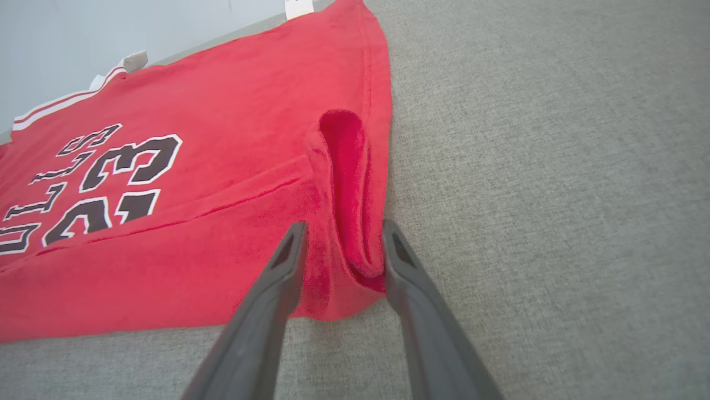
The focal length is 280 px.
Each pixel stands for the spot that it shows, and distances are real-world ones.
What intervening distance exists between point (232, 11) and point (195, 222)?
0.496 metres

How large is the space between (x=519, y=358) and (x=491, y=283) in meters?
0.026

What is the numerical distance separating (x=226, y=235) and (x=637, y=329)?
0.166m

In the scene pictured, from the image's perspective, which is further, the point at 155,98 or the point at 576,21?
the point at 155,98

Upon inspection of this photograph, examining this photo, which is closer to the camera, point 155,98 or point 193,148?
point 193,148

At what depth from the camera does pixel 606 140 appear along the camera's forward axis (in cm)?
12.1

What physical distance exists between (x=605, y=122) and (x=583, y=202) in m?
0.047

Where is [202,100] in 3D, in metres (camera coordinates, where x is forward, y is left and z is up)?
(0.223, 0.119, 0.078)

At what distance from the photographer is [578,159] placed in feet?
0.391

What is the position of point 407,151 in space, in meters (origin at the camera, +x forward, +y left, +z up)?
(0.143, -0.026, 0.024)

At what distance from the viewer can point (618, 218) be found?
0.332 ft

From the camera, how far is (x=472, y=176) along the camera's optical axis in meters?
0.127

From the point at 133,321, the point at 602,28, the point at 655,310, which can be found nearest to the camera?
the point at 655,310

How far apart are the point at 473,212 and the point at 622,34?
151 millimetres

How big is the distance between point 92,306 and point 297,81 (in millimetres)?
185

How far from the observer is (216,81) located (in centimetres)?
23.7

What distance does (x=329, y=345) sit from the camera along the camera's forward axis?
101 millimetres

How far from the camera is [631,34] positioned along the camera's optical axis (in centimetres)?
15.8

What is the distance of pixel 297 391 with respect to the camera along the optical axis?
0.095 m

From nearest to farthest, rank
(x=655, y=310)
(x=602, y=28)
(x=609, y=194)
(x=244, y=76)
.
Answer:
(x=655, y=310), (x=609, y=194), (x=602, y=28), (x=244, y=76)

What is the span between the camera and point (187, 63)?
272 millimetres

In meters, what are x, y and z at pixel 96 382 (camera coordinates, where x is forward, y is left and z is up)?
(0.112, 0.115, -0.080)

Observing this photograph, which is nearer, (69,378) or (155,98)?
(69,378)
